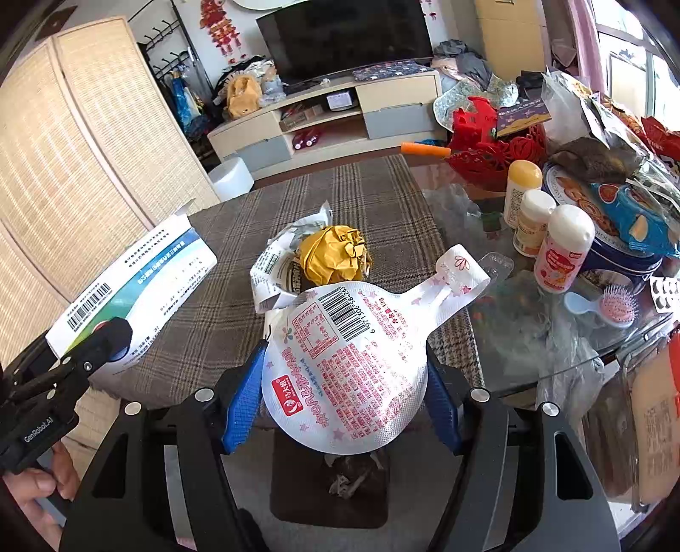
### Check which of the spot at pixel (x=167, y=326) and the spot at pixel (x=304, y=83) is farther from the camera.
the spot at pixel (x=304, y=83)

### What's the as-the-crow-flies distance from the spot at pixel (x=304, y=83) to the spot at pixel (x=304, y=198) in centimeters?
145.9 cm

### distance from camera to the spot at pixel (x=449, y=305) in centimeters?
12.5 cm

